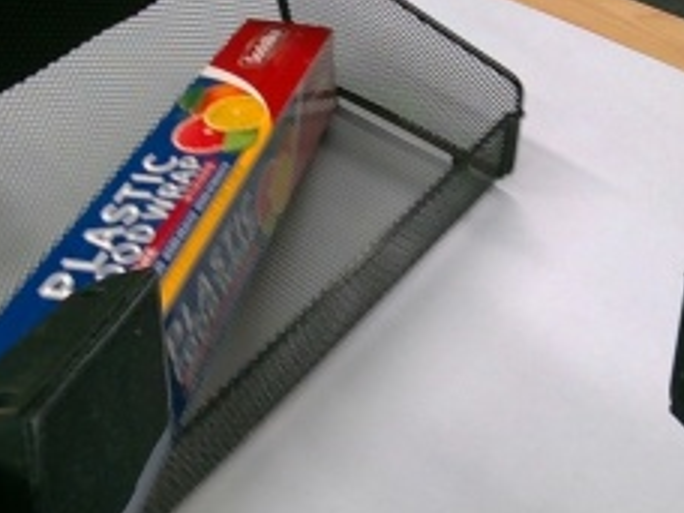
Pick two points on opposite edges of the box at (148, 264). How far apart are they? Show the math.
Physical size ≈ 6.8 cm
Edges: (86, 211), (221, 326)
Size in the image = sqrt((221 - 86)^2 + (326 - 211)^2) = 177 px
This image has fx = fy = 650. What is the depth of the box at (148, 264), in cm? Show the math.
Distance from the camera = focal length * physical size / size in the image = 650 * 6.8 / 177 = 25.0 cm
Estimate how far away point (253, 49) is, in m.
0.34
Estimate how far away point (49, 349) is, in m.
0.07
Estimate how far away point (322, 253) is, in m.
0.36
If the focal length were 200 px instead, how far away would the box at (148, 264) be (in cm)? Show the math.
Distance from the camera = focal length * physical size / size in the image = 200 * 6.8 / 177 = 7.7 cm
